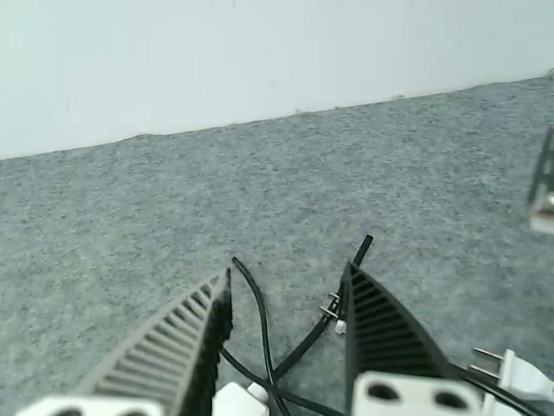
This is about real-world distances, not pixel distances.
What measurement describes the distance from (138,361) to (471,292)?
0.769 ft

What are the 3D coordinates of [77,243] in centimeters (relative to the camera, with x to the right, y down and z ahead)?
(-16.5, 3.0, 32.7)

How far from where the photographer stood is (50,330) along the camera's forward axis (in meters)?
0.265

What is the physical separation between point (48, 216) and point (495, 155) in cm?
41.3

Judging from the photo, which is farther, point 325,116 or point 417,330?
point 325,116

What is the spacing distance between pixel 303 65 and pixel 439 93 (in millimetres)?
171

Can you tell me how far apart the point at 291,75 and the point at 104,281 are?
0.285m

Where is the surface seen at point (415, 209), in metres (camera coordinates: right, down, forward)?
(0.113, 0.001, 0.323)

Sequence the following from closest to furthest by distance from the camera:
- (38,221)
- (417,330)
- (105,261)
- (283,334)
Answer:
(417,330), (283,334), (105,261), (38,221)

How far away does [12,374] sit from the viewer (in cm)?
24.2

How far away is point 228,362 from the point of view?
0.776 ft

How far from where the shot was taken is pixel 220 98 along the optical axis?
0.441 metres

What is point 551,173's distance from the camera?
9.9 centimetres

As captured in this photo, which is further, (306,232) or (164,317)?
(306,232)

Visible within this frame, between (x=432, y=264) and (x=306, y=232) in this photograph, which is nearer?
(x=432, y=264)

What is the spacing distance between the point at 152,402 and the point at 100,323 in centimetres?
21.9

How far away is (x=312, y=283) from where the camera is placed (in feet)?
0.904

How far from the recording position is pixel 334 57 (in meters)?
0.430

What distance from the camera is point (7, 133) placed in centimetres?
42.6

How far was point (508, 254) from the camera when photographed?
0.920 ft

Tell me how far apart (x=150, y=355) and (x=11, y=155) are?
45.1 cm

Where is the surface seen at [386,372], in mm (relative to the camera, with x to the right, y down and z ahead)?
(23, 35, 83)

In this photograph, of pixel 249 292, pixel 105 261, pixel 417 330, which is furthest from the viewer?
pixel 105 261
